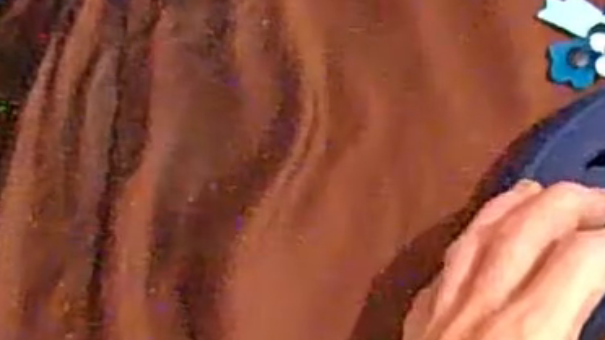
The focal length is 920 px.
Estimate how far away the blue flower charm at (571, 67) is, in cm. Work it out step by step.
Edges: (574, 38), (574, 90)
Actual size ≈ 2.5 cm
Apparent size = 90 − 38 = 52 px
Distance from the camera = focal length × actual size ÷ apparent size = 920 × 2.5 ÷ 52 = 44.2 cm
